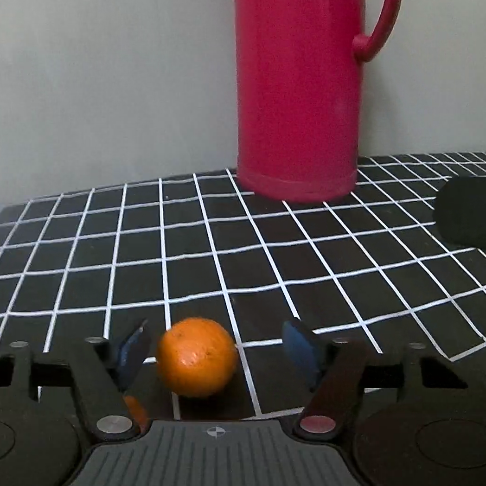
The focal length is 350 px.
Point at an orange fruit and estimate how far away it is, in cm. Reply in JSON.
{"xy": [197, 354], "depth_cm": 14.2}
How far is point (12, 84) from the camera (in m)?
0.32
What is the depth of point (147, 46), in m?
0.33
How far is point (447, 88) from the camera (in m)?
0.40
